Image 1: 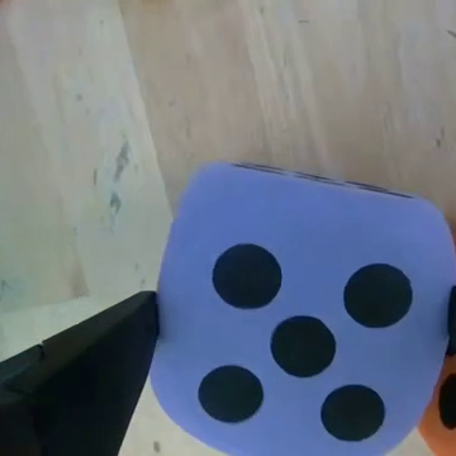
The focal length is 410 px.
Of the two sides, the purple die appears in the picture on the right.
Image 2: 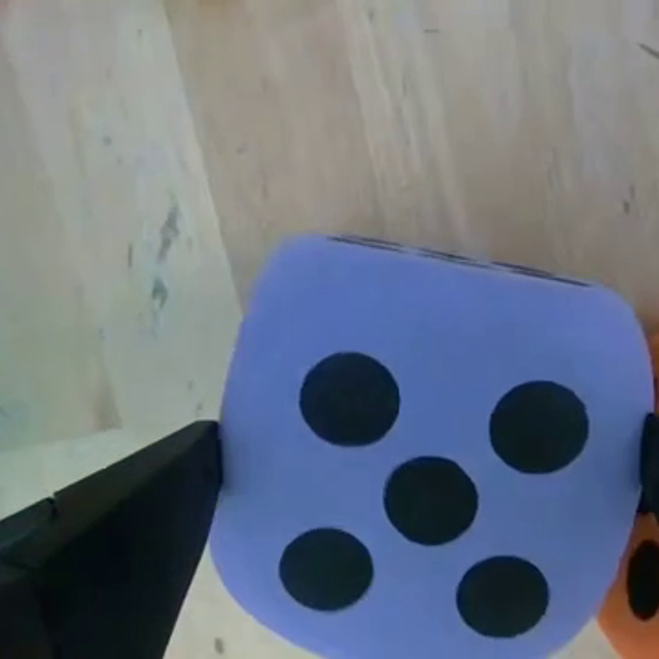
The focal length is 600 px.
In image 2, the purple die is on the right.
